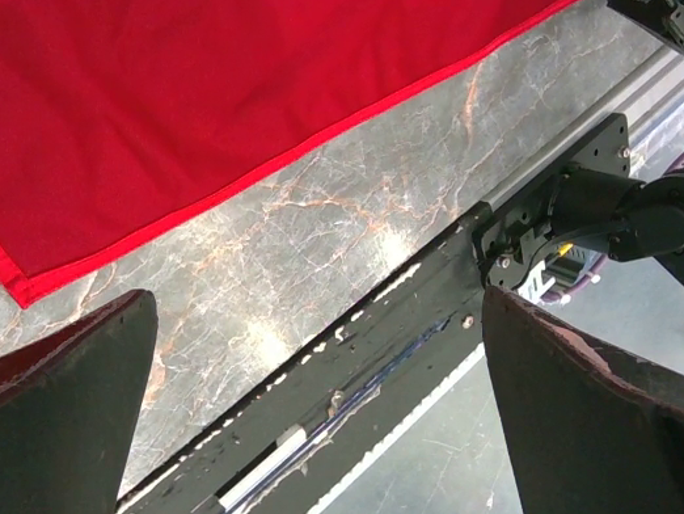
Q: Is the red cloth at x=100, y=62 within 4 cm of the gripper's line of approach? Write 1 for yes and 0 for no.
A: 0
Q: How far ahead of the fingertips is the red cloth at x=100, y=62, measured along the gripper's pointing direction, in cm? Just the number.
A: 13.6
